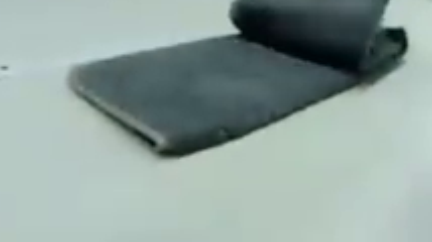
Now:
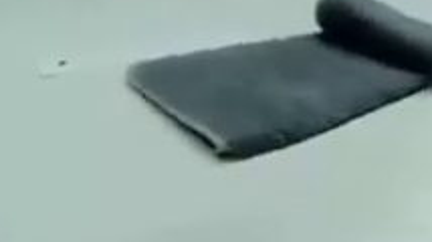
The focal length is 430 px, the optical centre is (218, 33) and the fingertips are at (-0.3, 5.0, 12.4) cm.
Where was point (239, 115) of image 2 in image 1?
[179, 113]
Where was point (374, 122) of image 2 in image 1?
[313, 116]
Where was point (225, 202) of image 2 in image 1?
[173, 200]
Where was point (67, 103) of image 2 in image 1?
[11, 108]
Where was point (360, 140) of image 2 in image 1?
[300, 134]
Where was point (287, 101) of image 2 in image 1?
[227, 98]
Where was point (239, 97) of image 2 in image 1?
[179, 96]
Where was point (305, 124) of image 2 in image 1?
[246, 119]
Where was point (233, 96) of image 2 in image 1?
[173, 95]
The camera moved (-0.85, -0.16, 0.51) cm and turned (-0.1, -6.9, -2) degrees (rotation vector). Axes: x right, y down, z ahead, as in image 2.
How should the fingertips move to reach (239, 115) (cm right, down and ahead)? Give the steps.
Same point in image 1: (179, 113)
Lens distortion: too large to triangulate
Depth by eye ≈ 30.4 cm
Right of the camera = (x - centre x) · depth / focal length = (239 - 218) · 30.4 / 430 = 1.5 cm
Down from the camera = (y - centre y) · depth / focal length = (115 - 33) · 30.4 / 430 = 5.8 cm
Offset = (right, down, depth) - fingertips = (1.5, 5.8, 30.4) - (-0.3, 5.0, 12.4) = (1.8, 0.8, 18.0) cm
Would closing now pinch that exact spot? no
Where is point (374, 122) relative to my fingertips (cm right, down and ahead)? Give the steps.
Same point in image 1: (313, 116)
Lens distortion: too large to triangulate
Depth by eye ≈ 32.9 cm
Right of the camera ≈ 12.7 cm
Down from the camera ≈ 7.2 cm
Offset = (right, down, depth) - fingertips = (12.7, 7.2, 32.9) - (-0.3, 5.0, 12.4) = (13.0, 2.2, 20.5) cm
Would closing now pinch that exact spot? no
